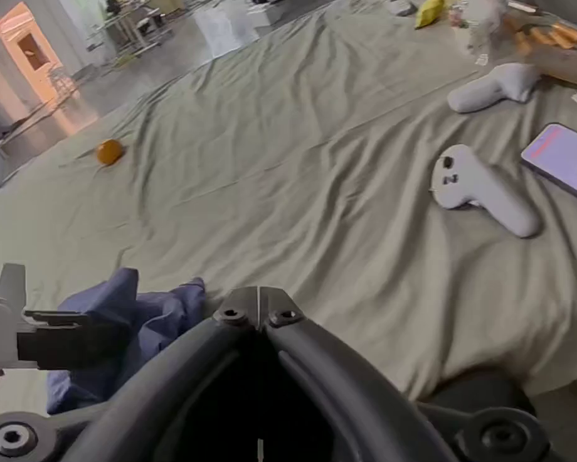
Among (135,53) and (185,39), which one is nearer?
(185,39)

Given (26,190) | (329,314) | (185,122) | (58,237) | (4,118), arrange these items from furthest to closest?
(4,118), (26,190), (185,122), (58,237), (329,314)

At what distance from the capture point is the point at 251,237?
0.452m

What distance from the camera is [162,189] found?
2.035 feet

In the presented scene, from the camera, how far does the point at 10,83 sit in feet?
18.151

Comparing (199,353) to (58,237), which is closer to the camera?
(199,353)

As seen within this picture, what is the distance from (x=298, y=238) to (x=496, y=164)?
245 mm

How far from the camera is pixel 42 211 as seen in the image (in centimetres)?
80.1

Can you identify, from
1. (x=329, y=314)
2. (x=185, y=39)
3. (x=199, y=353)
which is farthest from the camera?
(x=185, y=39)

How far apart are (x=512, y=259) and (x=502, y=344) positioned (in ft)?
0.267

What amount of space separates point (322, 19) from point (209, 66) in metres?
0.393

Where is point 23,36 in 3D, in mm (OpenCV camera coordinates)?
(-5464, -3647, 5101)

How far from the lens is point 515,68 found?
370 millimetres

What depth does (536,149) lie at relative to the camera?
1.112ft

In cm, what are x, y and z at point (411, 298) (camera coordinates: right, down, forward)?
(11.1, 6.5, 31.6)

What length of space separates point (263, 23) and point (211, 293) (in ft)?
10.464

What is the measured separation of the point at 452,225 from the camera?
0.343m

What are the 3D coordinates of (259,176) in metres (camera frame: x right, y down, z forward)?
(-0.043, -0.081, 0.530)

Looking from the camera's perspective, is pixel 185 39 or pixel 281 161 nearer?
pixel 281 161

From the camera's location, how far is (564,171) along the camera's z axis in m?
0.305

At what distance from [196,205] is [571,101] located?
56.3 centimetres

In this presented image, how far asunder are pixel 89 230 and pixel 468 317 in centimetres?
63.8

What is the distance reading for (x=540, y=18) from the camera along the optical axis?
18.45 inches
